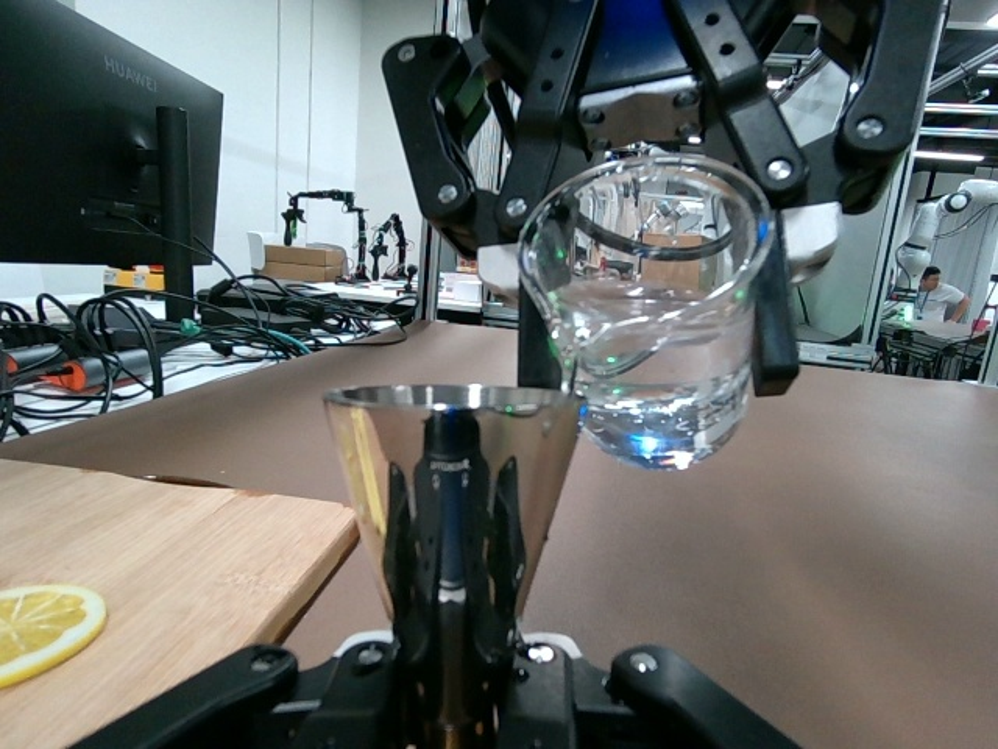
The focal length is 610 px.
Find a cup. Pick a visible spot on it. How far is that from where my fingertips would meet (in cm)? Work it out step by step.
Where the fingertips would meet: at (466, 610), depth ≈ 16.4 cm
Cup: at (643, 256), depth ≈ 14.7 cm
Forward = object depth - fingertip depth = 14.7 - 16.4 = -1.7 cm
Right of the fingertips ≈ 4.4 cm
Down from the fingertips ≈ -9.3 cm
Total distance = √(forward² + right² + down²) = √((-1.7)² + 4.4² + (-9.3)²) = 10.4 cm
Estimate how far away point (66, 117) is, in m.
0.762
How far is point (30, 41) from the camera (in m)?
0.709
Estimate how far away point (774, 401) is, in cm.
85.3
